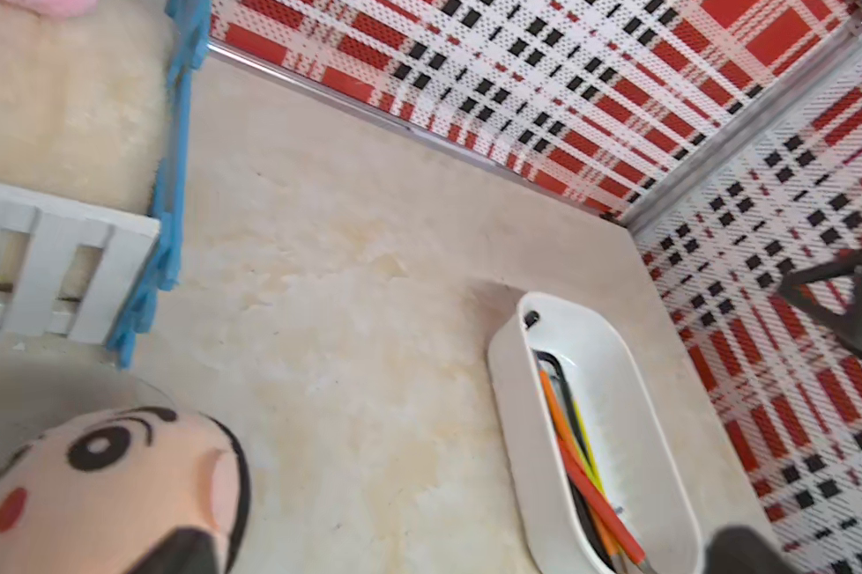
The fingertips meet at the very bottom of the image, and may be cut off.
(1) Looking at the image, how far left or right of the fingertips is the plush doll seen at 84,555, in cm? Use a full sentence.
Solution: Relative to the jaws, the side-to-side position of the plush doll seen at 84,555 is 13.1 centimetres left.
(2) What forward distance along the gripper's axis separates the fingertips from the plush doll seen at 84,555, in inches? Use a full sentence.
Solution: In the gripper's forward direction, the gap from the tips to the plush doll seen at 84,555 measures 3.0 inches.
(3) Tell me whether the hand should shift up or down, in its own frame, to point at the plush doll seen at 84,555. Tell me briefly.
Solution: Shift down.
